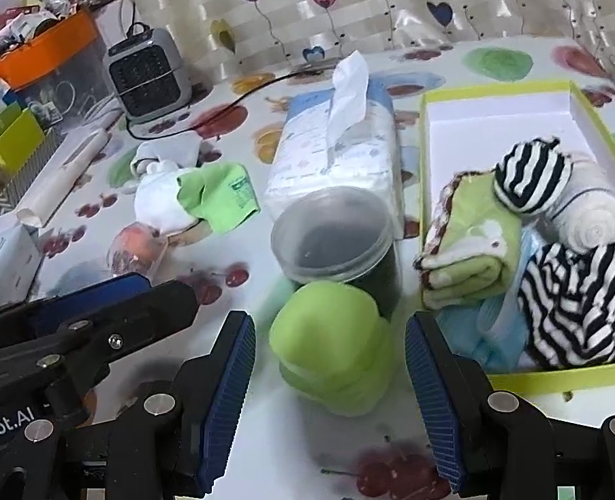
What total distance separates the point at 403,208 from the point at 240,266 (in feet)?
0.424

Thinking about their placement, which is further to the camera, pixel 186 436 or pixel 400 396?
pixel 400 396

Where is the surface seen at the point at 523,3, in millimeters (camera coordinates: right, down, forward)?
(357, -404, 538)

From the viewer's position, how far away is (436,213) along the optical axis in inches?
9.39

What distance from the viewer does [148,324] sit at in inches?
5.40

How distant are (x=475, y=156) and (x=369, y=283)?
17.6 centimetres

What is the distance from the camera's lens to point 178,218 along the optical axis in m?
0.354

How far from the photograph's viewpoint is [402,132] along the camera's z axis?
0.382 metres

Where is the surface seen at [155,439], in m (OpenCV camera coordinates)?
(-0.029, 0.037, 0.071)

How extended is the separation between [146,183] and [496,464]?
0.369 m

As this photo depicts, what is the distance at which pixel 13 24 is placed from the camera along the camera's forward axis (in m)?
0.592

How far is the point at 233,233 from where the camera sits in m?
0.348

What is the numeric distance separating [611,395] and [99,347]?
9.14 inches

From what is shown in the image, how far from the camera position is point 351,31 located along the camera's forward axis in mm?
630

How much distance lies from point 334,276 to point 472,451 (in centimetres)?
14.4

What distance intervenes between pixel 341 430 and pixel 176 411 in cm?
15.2

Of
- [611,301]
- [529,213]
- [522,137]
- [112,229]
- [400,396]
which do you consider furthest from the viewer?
[112,229]

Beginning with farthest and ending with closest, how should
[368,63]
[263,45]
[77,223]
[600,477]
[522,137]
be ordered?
[263,45] → [368,63] → [77,223] → [522,137] → [600,477]

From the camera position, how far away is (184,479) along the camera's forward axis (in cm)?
6.8

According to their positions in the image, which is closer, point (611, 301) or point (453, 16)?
point (611, 301)

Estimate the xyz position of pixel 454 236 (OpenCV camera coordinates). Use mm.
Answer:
(76, -6, 209)

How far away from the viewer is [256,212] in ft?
1.173

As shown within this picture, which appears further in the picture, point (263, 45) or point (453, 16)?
point (263, 45)
